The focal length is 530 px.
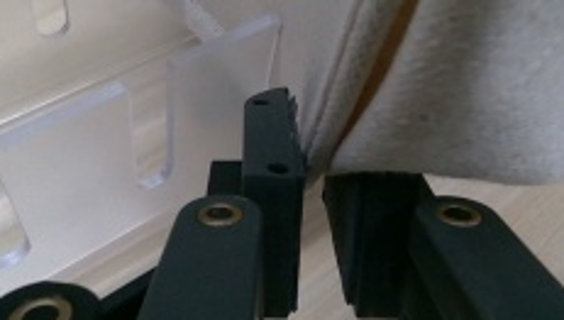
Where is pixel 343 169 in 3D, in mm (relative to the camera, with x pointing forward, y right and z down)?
(89, 10, 2)

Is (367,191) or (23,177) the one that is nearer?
(367,191)

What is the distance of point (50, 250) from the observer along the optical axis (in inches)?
5.29

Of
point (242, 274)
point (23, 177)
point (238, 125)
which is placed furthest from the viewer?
point (238, 125)

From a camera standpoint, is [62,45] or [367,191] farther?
[62,45]

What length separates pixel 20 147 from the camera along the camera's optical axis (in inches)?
3.99

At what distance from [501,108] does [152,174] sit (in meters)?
0.098

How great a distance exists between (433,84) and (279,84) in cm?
5.6

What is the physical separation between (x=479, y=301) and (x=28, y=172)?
0.089 meters

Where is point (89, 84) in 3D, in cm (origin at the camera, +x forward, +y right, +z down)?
(18.7, -6.9, -2.7)

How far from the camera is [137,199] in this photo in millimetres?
143

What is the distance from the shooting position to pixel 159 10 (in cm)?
18.5

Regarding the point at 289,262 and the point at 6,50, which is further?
the point at 6,50

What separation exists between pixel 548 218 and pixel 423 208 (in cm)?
12.2

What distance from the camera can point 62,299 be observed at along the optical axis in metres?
0.061

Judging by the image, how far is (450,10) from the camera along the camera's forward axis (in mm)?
63

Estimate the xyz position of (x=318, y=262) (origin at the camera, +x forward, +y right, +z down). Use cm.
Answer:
(16.5, 1.1, 3.1)

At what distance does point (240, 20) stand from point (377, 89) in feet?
0.237

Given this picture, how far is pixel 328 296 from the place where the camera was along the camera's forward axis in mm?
159

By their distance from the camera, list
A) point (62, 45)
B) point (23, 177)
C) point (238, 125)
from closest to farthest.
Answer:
1. point (23, 177)
2. point (238, 125)
3. point (62, 45)

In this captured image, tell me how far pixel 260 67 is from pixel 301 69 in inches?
0.68

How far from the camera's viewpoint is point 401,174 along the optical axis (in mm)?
87

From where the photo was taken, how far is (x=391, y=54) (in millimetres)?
75
